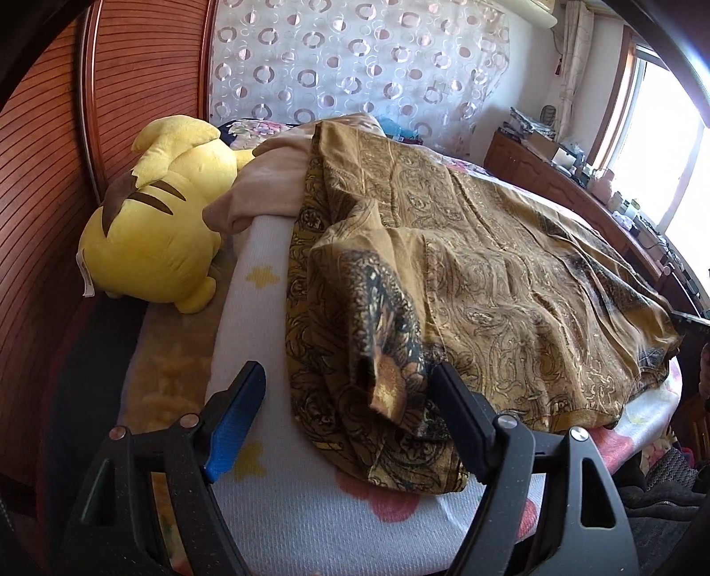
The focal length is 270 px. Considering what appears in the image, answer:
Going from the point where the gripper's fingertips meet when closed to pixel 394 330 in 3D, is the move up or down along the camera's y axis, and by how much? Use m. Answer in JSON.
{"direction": "up", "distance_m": 0.023}

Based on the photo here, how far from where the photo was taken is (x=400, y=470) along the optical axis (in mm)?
87

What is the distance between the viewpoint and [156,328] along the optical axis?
0.356 metres

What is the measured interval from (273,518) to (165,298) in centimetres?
35.8

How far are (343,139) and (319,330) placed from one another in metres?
0.196

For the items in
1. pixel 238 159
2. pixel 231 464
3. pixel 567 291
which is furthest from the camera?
pixel 238 159

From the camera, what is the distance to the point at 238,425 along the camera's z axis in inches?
3.16

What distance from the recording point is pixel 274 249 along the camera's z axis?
169mm

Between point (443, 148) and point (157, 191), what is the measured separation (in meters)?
2.073

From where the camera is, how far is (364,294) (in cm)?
9.6

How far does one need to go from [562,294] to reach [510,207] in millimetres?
144

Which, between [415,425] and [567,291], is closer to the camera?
[415,425]

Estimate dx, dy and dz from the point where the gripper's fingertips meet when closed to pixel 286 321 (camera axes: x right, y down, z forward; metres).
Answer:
(-0.030, -0.023, 0.003)

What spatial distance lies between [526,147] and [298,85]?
5.396 ft

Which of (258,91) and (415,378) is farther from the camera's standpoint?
(258,91)

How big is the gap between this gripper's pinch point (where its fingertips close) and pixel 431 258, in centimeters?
7.9

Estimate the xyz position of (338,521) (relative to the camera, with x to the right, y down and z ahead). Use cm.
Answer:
(-0.4, 8.5, 7.8)

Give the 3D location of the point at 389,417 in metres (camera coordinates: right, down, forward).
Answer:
(0.014, 0.041, 0.088)

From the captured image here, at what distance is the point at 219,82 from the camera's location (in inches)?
50.68

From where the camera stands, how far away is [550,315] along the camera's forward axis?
0.152m

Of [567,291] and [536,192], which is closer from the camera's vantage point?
[567,291]

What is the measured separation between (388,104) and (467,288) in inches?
78.59

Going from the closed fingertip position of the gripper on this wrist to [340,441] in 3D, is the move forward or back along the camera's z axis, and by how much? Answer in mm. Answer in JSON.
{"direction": "back", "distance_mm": 34}

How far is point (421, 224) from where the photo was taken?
0.197m

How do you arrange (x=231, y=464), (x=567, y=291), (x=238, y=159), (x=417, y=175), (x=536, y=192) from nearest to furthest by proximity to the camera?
(x=231, y=464) < (x=567, y=291) < (x=417, y=175) < (x=238, y=159) < (x=536, y=192)

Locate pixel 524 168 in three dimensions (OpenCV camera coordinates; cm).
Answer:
(123.0, -90.4, 146.4)

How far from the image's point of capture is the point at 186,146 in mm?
318
